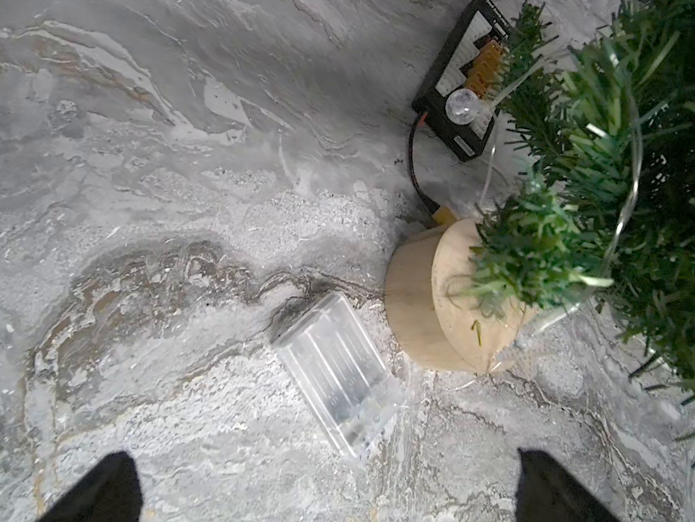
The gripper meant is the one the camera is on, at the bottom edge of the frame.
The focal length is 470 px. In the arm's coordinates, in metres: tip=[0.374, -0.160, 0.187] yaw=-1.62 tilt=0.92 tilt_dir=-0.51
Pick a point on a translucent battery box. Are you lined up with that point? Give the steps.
Translucent battery box: at (325, 349)
Spot straight below the gripper: (157, 427)
Gap right in the picture ≈ 0.085 m
Gap up in the picture ≈ 0.037 m
Picture right, in the arm's axes = (cos(yaw), sin(yaw)) = (cos(-1.62), sin(-1.62)) = (-0.049, -0.999)
Picture up, in the arm's axes = (-sin(yaw), cos(yaw)) = (0.999, -0.049)
Move = gap right * picture right + gap up * picture up = 0.085 * (-0.049, -0.999) + 0.037 * (0.999, -0.049) = (0.033, -0.087) m
Goal = tip + move = (0.374, -0.160) + (0.033, -0.087) = (0.407, -0.247) m
Distance to move = sqrt(0.033^2 + (-0.087)^2) = 0.093 m
Lined up (within 0.02 m)? 0.093 >= 0.02, so no
